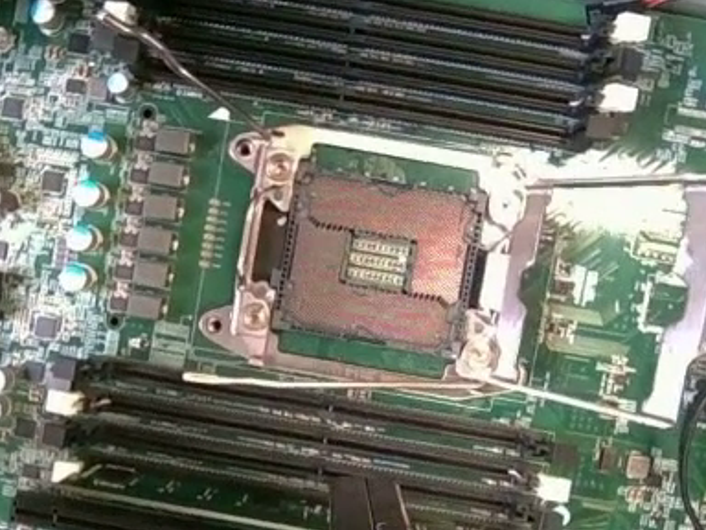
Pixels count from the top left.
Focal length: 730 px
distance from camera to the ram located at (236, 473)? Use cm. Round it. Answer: 22 cm
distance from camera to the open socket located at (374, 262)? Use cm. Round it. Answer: 23 cm
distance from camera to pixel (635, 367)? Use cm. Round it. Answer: 23 cm
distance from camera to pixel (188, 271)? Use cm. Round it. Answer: 23 cm
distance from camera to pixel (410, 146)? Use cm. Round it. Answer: 23 cm
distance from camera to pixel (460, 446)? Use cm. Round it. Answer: 22 cm
